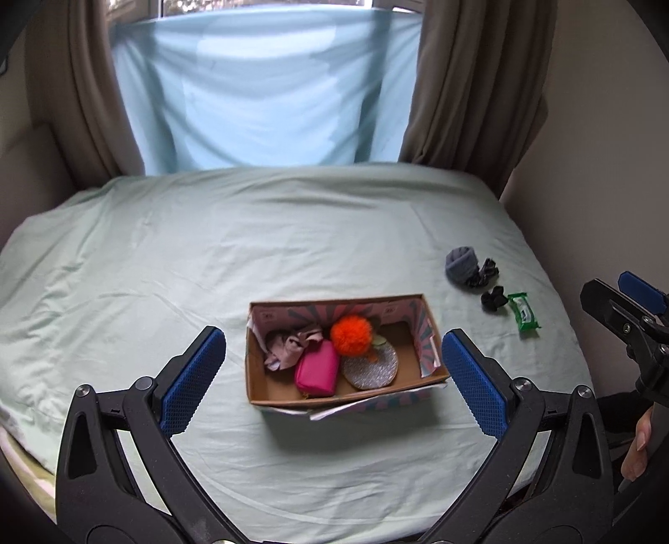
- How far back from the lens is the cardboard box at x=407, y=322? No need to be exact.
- 49 cm
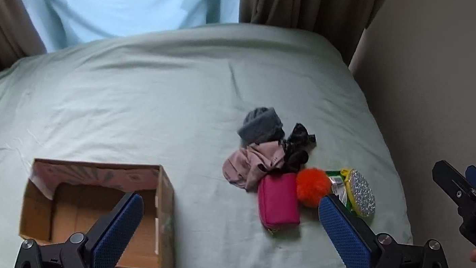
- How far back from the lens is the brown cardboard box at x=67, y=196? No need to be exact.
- 32 cm
